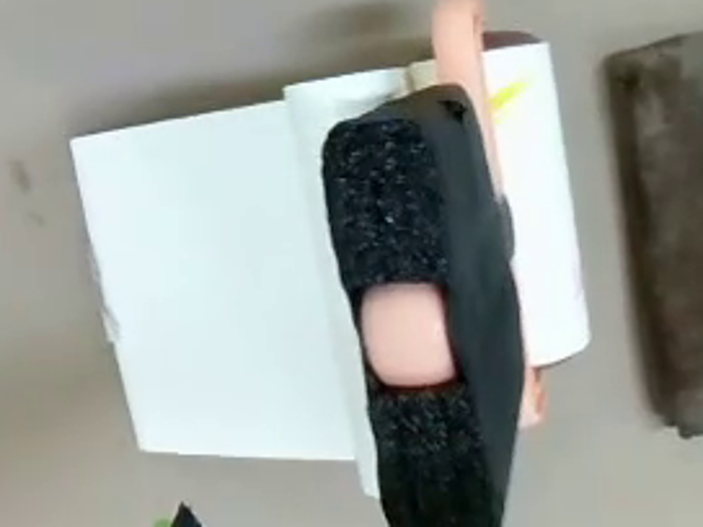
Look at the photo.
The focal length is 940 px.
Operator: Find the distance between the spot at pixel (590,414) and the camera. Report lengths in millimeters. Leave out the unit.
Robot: 375
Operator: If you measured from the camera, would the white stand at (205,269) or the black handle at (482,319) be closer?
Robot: black handle
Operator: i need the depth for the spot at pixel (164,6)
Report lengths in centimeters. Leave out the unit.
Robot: 28.9
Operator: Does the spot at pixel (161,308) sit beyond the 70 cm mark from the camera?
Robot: Nope
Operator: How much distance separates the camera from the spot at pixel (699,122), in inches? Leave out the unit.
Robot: 14.6
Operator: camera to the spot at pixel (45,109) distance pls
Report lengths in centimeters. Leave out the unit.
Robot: 27.6
